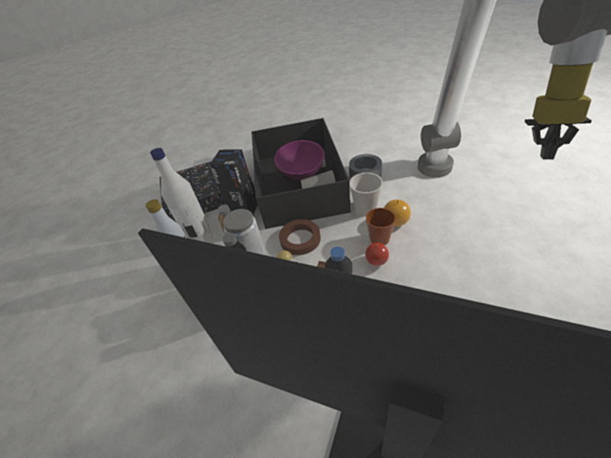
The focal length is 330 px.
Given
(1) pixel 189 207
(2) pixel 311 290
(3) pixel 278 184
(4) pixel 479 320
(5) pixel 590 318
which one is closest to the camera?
(4) pixel 479 320

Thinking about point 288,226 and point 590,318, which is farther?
point 288,226

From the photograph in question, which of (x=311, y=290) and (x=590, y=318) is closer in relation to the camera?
(x=311, y=290)

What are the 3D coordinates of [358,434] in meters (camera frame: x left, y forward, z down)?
(-0.093, 0.583, 0.360)

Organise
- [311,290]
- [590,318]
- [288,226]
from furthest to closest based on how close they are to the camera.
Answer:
[288,226], [590,318], [311,290]

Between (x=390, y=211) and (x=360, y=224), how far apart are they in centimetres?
11.8

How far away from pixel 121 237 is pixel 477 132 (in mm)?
1268

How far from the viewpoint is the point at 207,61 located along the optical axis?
7.070 ft

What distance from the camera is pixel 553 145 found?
0.58m

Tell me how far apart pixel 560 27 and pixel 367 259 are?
54.6 cm

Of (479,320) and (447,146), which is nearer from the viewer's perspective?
(479,320)

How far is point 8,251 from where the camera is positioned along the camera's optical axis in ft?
3.49

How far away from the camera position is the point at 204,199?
3.419ft

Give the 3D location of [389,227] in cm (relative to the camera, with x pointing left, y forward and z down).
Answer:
(-21.1, 83.1, -0.3)

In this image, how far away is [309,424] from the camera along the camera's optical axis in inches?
24.09

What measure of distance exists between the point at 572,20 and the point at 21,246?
146.8cm

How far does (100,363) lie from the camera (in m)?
0.75

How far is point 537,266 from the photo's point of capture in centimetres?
78.5

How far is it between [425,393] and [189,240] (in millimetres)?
304

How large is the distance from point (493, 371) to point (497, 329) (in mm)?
70

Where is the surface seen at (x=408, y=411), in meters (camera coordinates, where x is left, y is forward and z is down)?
(-0.113, 0.365, 0.200)

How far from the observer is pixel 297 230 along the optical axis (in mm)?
968

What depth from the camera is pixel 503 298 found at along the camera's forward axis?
739 millimetres
